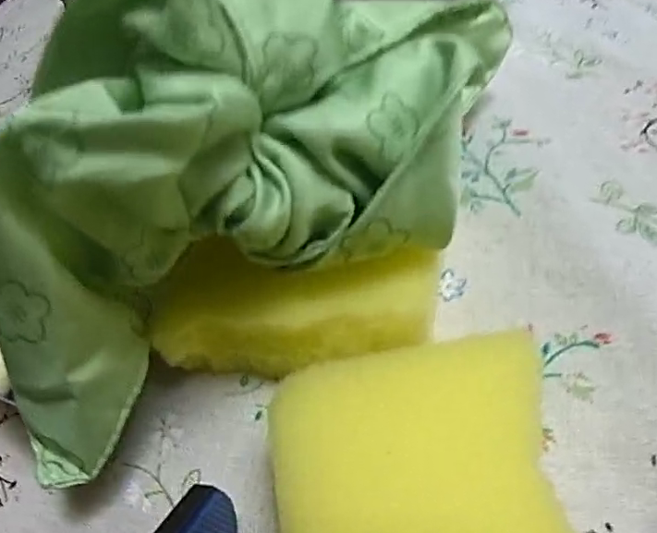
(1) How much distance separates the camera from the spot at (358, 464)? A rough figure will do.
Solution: Depth: 0.10 metres.
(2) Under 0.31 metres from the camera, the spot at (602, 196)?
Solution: yes
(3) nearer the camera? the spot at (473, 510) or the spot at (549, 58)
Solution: It looks like the spot at (473, 510) is nearer.
